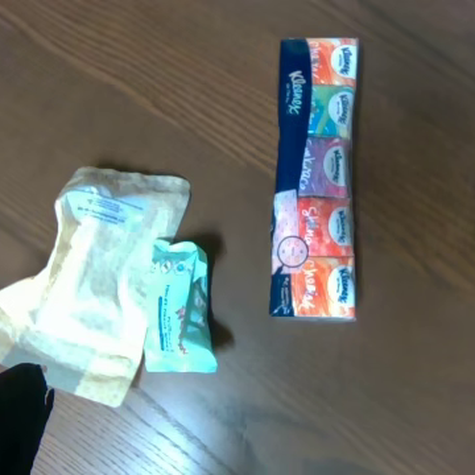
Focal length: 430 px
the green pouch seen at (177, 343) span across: 0.053 metres
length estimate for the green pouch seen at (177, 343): 0.117 metres
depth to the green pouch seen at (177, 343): 0.381 metres
